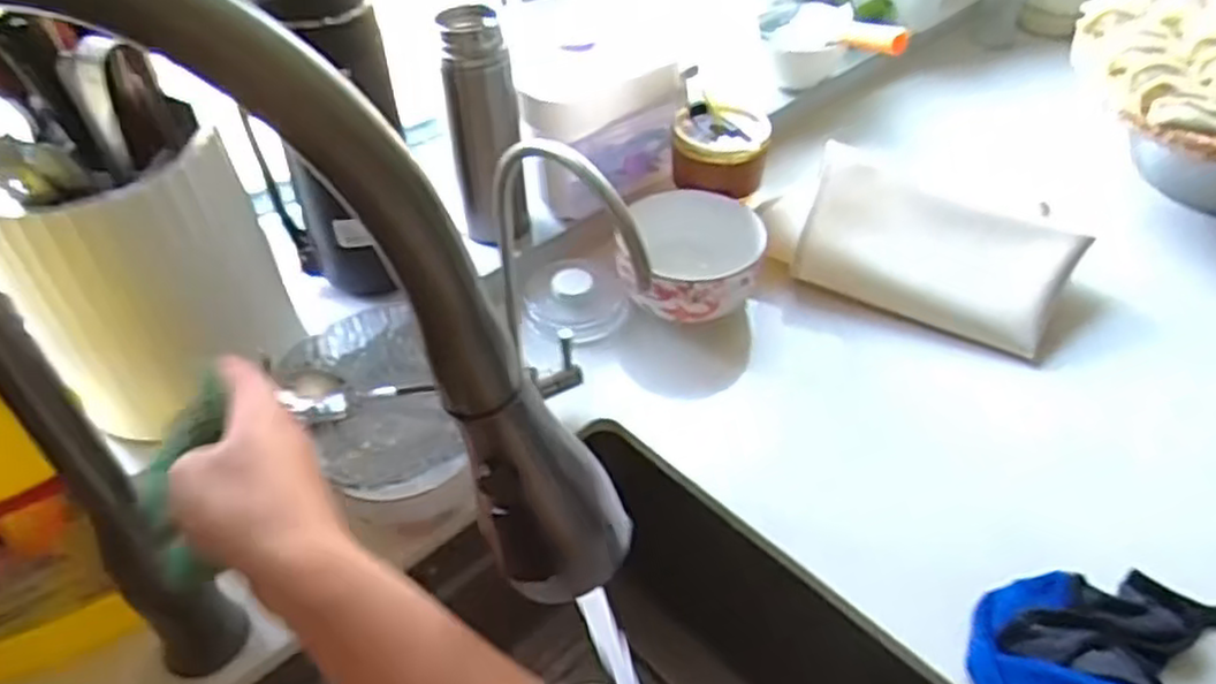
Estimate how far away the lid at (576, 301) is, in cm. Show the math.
Edge pixels: (523, 301), (630, 301)
Physical span ≈ 9.2 cm
Span in pixels = 630 - 523 = 107 px
Focal length ≈ 830 px
Distance from the camera = focal length · physical span / span in pixels = 830 · 9.2 / 107 = 71.4 cm
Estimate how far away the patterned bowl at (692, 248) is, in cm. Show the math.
Edge pixels: (615, 253), (763, 253)
Physical span ≈ 12.4 cm
Span in pixels = 763 - 615 = 148 px
Distance from the camera = focal length · physical span / span in pixels = 830 · 12.4 / 148 = 69.5 cm
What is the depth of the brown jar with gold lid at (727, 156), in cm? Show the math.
Edge pixels: (670, 150), (767, 150)
Physical span ≈ 8.7 cm
Span in pixels = 767 - 670 = 97 px
Distance from the camera = focal length · physical span / span in pixels = 830 · 8.7 / 97 = 74.4 cm
